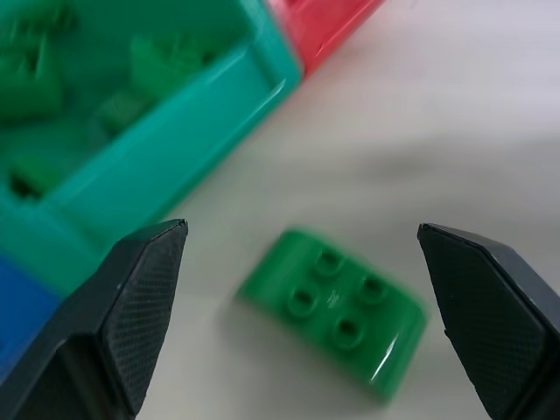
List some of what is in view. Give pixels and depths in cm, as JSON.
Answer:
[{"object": "green block", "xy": [338, 306], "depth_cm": 12.5}]

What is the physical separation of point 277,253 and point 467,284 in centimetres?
7.9

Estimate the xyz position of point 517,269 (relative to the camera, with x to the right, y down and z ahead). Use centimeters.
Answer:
(4.8, 1.2, 6.8)

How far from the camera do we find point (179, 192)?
0.131m

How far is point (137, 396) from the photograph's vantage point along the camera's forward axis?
6.7 cm

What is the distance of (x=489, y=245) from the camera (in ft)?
0.250

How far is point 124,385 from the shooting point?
62 mm

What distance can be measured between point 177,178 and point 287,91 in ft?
0.215

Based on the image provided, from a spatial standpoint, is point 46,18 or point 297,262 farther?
point 46,18

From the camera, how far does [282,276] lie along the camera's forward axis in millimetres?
135

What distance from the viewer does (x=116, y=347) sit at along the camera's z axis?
0.059 metres

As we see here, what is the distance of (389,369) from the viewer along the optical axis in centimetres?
11.1

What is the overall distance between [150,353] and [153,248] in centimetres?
2.2

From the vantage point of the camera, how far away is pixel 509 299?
0.065m

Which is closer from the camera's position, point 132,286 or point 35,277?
point 132,286

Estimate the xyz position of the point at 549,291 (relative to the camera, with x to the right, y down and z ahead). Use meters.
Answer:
(0.051, 0.015, 0.064)

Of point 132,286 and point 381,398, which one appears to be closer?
point 132,286

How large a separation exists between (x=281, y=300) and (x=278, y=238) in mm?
31
